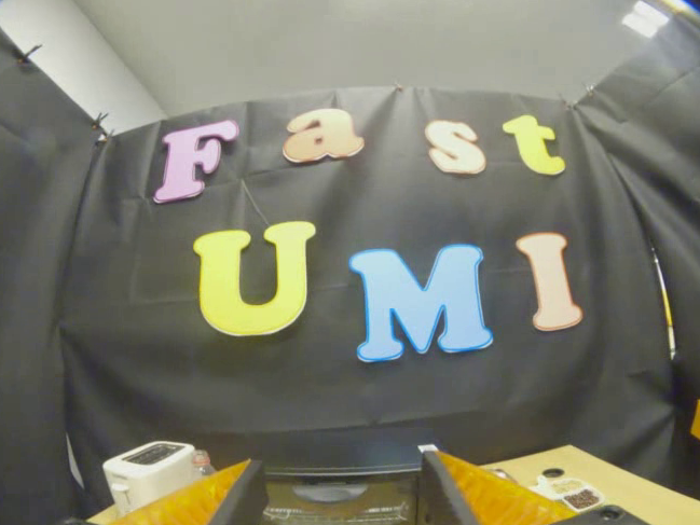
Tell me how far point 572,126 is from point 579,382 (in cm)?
110.5

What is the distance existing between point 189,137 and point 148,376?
0.91 m

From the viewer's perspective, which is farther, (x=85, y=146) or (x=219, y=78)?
(x=219, y=78)

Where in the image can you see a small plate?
(571, 494)

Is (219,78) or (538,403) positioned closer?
(538,403)

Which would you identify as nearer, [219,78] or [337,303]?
[337,303]

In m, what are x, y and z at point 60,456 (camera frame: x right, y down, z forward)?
(-0.839, 0.597, 0.569)

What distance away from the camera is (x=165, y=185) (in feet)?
3.29

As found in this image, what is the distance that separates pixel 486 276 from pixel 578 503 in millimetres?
700

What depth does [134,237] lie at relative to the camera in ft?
3.02

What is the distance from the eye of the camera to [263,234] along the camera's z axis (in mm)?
933

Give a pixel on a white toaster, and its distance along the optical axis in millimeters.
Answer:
(148, 467), 447 millimeters

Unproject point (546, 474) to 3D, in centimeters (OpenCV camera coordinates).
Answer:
(48.9, 55.0, 57.6)

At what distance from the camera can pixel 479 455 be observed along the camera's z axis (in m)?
0.76

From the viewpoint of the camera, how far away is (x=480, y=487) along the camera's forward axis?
94 millimetres

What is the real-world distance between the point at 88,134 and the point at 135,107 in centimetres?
79.1

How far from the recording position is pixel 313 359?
83.1 cm

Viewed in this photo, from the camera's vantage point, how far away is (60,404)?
659 mm

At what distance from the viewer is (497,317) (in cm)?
87.5

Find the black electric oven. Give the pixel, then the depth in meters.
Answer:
[339,499], 0.412 meters
